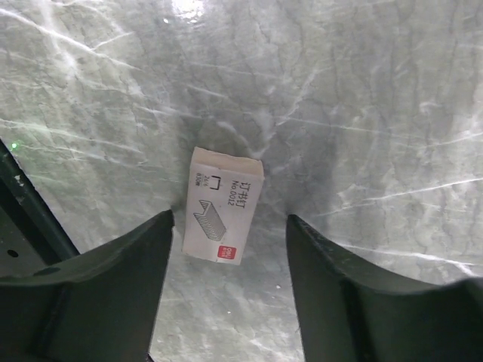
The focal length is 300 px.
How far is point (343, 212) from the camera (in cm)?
14.6
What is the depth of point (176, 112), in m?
0.12
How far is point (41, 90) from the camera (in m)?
0.12
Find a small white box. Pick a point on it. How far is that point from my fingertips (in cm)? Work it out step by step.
Where the fingertips would meet: pixel (228, 218), depth: about 14.9 cm
Small white box: pixel (225, 182), depth: about 12.1 cm
Ahead = object depth - fingertip depth = 12.1 - 14.9 = -2.8 cm
Right of the fingertips: about 0.0 cm
Down from the fingertips: about -1.8 cm
Total distance = sqrt(ahead^2 + right^2 + down^2) = sqrt((-2.8)^2 + 0.0^2 + (-1.8)^2) = 3.3 cm
